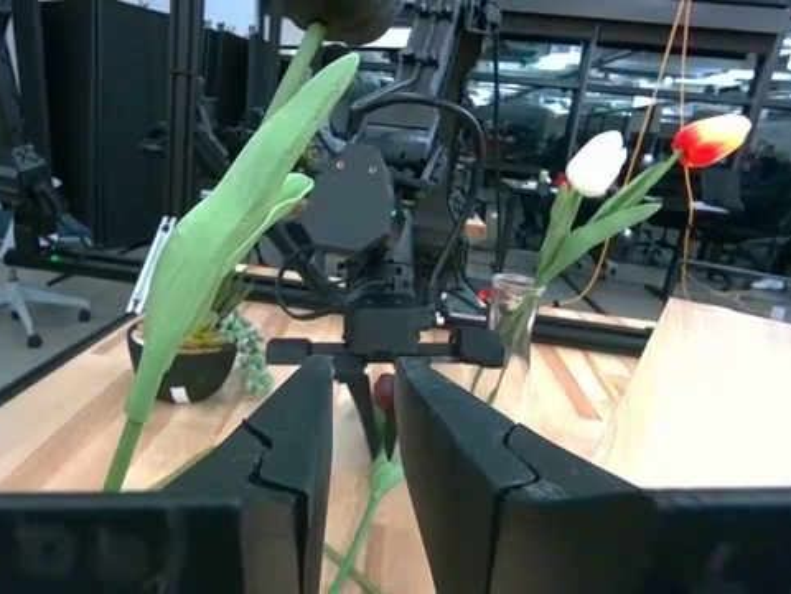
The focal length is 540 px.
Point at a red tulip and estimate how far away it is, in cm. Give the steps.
Position in the image: (711, 137)
Opposite edges: (706, 120), (720, 160)
Apparent size = √((720 - 706)² + (160 - 120)²) = 42 px
True size ≈ 3.0 cm
Depth = focal length × true size / apparent size = 540 × 3.0 / 42 = 38.6 cm
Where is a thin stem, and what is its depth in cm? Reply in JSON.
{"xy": [315, 33], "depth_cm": 14.2}
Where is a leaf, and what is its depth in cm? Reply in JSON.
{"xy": [597, 231], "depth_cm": 40.7}
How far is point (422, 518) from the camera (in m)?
0.088
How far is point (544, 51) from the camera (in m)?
4.265
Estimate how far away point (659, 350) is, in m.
0.318
